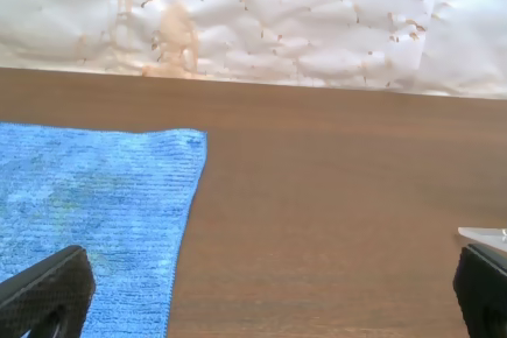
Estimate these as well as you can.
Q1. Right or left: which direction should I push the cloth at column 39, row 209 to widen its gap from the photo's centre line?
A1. left

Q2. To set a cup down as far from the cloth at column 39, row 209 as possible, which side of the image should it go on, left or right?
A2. right

